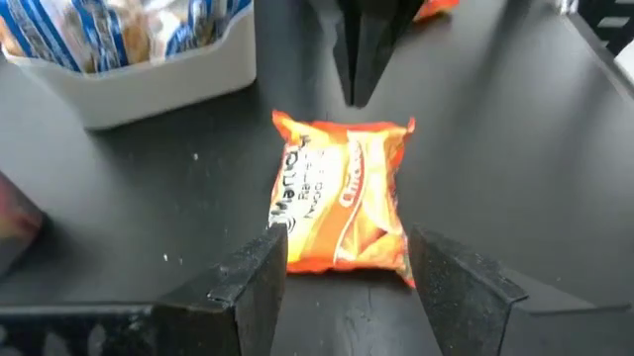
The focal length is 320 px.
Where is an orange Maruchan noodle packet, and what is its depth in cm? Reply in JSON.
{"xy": [333, 199], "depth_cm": 21.1}
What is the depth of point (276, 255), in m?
0.08
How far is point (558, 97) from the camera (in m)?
0.34
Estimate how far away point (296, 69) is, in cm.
35.4
